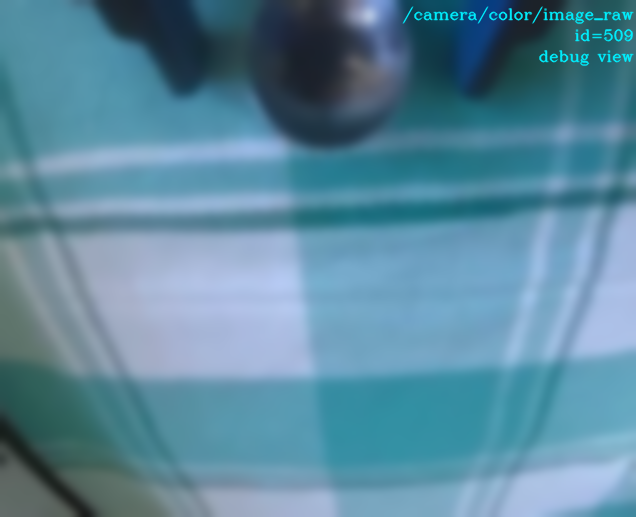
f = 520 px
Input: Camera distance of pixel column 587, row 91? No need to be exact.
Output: I'd estimate 118 mm.
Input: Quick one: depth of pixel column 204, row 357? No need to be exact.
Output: Somewhere near 189 mm.
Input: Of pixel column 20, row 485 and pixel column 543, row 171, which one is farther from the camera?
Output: Pixel column 20, row 485 lies farther out.
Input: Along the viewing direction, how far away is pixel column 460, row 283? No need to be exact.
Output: 161 mm, roughly.
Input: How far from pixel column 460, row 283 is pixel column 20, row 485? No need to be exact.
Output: Estimated: 259 mm.
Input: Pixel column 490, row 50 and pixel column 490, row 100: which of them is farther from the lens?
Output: Pixel column 490, row 100 is further.
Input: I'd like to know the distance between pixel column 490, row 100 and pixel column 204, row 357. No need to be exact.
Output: They're about 135 mm apart.
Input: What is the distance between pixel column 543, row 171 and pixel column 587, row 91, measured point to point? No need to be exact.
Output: The distance is about 27 mm.
